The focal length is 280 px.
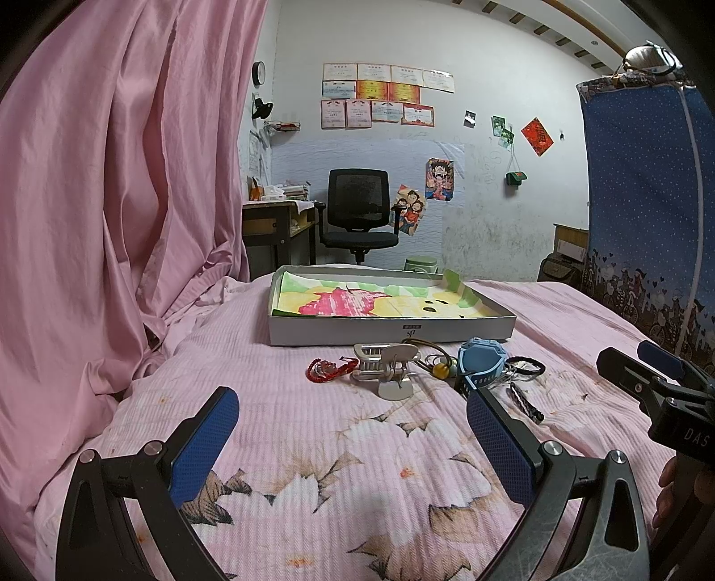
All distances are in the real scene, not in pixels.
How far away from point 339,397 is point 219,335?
18.8 centimetres

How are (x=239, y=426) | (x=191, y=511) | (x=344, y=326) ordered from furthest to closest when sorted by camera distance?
(x=344, y=326)
(x=239, y=426)
(x=191, y=511)

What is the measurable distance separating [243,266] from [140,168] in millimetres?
711

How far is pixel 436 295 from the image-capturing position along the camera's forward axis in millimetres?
531

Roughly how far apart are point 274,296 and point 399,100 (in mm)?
2285

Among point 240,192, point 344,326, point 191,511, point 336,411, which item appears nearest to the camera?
point 191,511

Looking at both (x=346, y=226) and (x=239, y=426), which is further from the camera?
(x=346, y=226)

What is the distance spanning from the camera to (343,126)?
6.121ft

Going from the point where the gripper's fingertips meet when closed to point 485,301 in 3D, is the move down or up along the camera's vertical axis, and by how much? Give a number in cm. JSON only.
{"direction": "up", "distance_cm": 5.3}

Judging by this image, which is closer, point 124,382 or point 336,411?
point 336,411

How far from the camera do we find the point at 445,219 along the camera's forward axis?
7.127 feet

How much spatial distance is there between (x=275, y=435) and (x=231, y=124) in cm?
109.5

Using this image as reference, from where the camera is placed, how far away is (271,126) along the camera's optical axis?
5.670 ft

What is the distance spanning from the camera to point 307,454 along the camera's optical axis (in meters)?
0.150

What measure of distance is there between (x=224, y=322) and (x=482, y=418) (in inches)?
13.46

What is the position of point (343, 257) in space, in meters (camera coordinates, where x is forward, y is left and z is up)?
(2.255, 0.079, 0.447)

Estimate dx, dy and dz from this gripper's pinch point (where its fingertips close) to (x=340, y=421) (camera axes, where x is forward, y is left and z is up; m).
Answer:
(0.050, 0.009, -0.041)

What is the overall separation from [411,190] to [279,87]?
1474 mm

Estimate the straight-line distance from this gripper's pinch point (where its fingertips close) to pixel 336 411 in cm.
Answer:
7.3

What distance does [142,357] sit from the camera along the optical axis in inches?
13.29

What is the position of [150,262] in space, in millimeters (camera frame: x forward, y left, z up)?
(478, 445, 109)

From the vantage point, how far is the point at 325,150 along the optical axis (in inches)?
76.27

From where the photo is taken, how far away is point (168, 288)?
0.641 m

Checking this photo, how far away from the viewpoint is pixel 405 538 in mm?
97

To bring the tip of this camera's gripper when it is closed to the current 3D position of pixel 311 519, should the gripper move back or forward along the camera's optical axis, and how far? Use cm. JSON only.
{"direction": "back", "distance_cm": 2.2}

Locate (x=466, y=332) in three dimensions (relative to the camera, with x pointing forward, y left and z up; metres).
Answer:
(0.340, -0.149, -0.027)

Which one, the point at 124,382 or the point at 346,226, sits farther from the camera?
the point at 346,226
